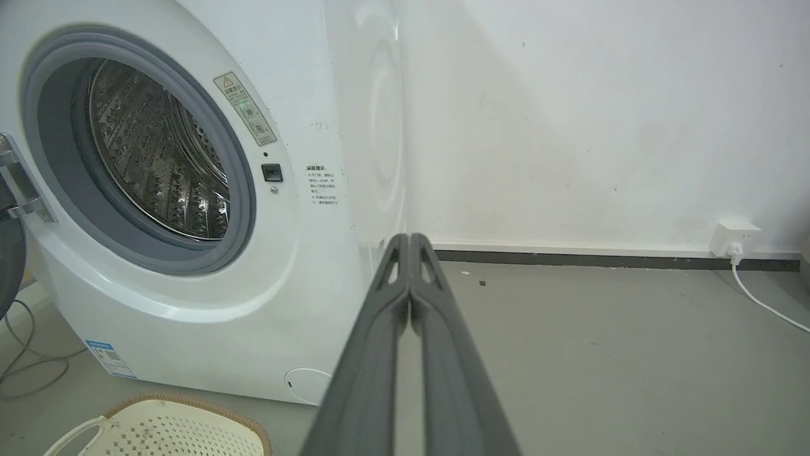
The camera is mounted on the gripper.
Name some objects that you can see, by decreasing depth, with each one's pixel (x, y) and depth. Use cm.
white wall socket: [726, 233], 80.2 cm
white power plug: [734, 240], 79.5 cm
white power cable: [735, 251], 79.5 cm
white washing machine: [209, 194], 69.1 cm
beige plastic laundry basket: [154, 424], 49.4 cm

